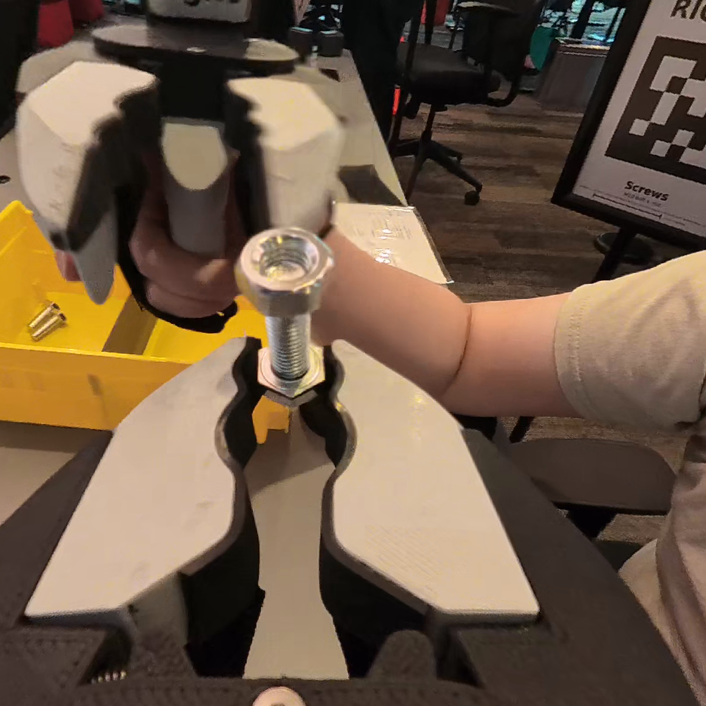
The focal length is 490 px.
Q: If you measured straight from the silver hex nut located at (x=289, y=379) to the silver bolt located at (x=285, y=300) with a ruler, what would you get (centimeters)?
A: My estimate is 3.1 cm.
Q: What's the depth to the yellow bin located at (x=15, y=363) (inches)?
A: The yellow bin located at (x=15, y=363) sits about 12.9 in away.
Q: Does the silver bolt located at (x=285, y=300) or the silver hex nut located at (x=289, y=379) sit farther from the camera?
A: I'd go with the silver hex nut.
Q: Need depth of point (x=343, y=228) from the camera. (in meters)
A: 0.722 m.
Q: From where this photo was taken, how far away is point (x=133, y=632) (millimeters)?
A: It's roughly 58 mm from the lens.
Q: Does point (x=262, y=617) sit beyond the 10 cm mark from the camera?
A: Yes.
